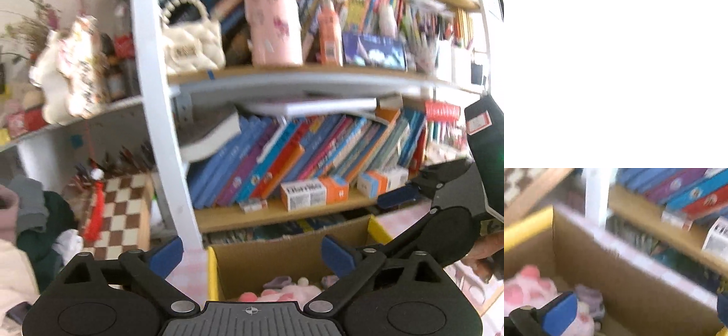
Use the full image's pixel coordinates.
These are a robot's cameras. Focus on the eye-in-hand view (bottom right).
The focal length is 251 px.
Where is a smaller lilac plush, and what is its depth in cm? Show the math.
Pixel: (589, 297)
Opposite edges: (580, 284), (604, 316)
Span in the image = sqrt((604 - 580)^2 + (316 - 284)^2) = 40 px
True span ≈ 4.6 cm
Distance from the camera = focal length * true span / span in the image = 251 * 4.6 / 40 = 28.9 cm
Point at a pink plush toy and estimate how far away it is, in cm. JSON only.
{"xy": [533, 297], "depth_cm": 19.8}
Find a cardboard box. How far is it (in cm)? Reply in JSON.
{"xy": [634, 280], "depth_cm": 24.3}
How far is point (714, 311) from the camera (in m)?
0.202
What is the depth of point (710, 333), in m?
0.211
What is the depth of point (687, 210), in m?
0.437
